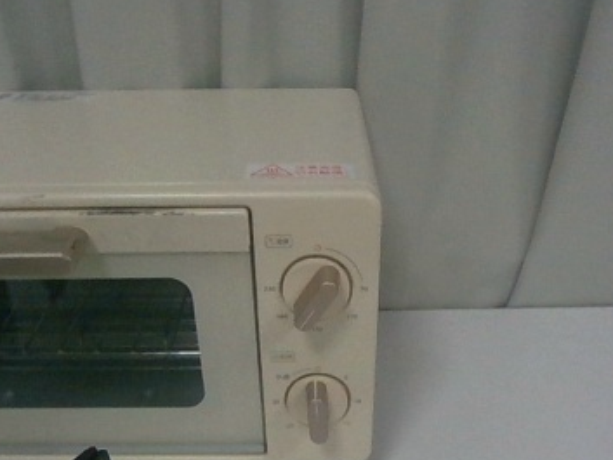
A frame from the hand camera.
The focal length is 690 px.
### Please estimate how far the surface at (591, 252) lies from the surface at (421, 63).
(1) 121 mm
(2) 230 mm
(3) 436 mm
2

### As seen in the photo, which lies farther from the camera: the surface at (421, 63) or the surface at (591, 252)?
(1) the surface at (591, 252)
(2) the surface at (421, 63)
1

### The surface at (457, 221): more than 1000 mm from the lens or not?
(1) Yes
(2) No
2

### How far do you reckon the surface at (308, 72) is from the surface at (527, 134)?
(1) 178 mm
(2) 50 mm
(3) 94 mm
(4) 26 mm
1

